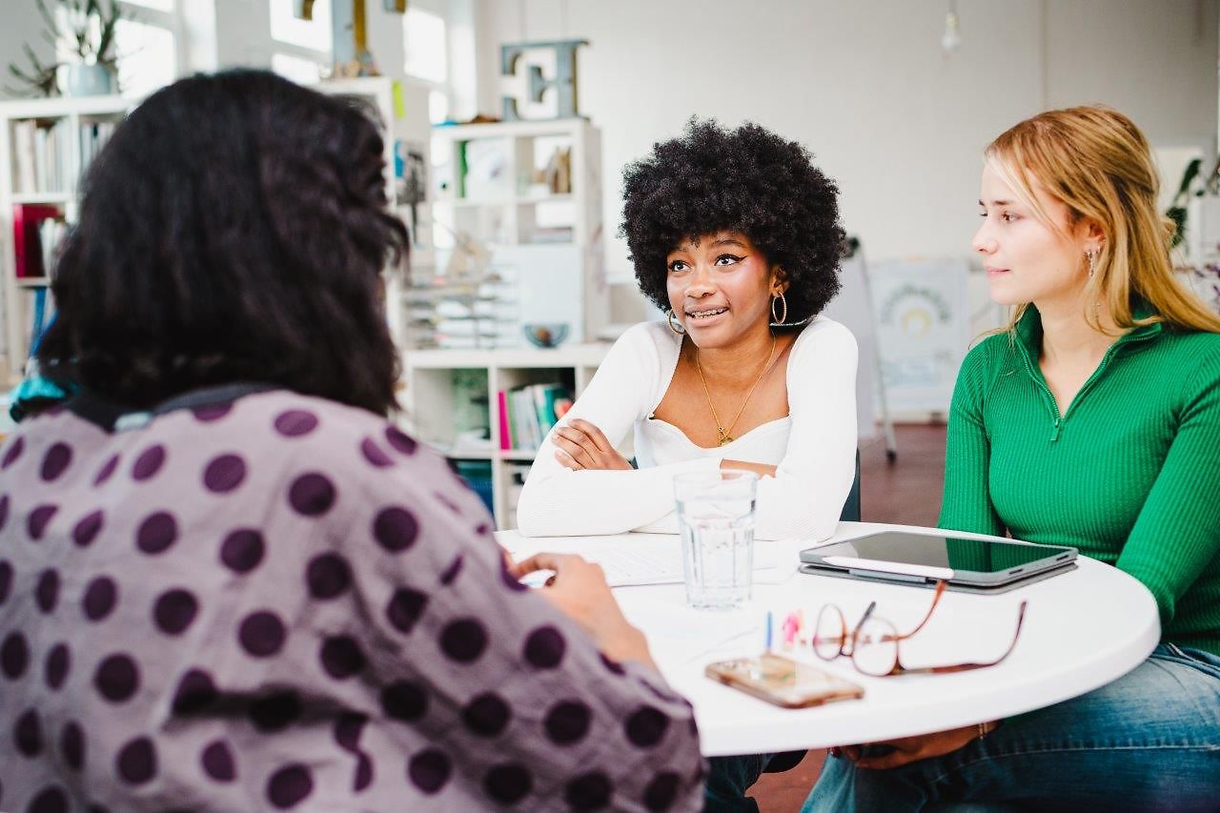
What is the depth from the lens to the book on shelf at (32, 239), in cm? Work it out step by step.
Edge pixels: (38, 202), (38, 278)
True size across the line of sight ≈ 32.2 cm
Size in pixels = 278 − 202 = 76 px
Focal length ≈ 1180 px
Depth = focal length × true size / size in pixels = 1180 × 32.2 / 76 = 499.9 cm
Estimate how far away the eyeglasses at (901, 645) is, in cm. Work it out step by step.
Edge pixels: (810, 640), (1024, 622)
True size across the line of sight ≈ 20.0 cm
Size in pixels = √((1024 − 810)² + (640 − 622)²) = 215 px
Depth = focal length × true size / size in pixels = 1180 × 20.0 / 215 = 109.8 cm
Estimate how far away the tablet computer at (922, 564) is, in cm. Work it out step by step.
Edge pixels: (810, 548), (1061, 571)
True size across the line of sight ≈ 29.7 cm
Size in pixels = √((1061 − 810)² + (571 − 548)²) = 252 px
Depth = focal length × true size / size in pixels = 1180 × 29.7 / 252 = 139.1 cm
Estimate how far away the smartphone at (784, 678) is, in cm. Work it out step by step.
Edge pixels: (705, 668), (862, 695)
True size across the line of sight ≈ 13.3 cm
Size in pixels = √((862 − 705)² + (695 − 668)²) = 159 px
Depth = focal length × true size / size in pixels = 1180 × 13.3 / 159 = 98.7 cm
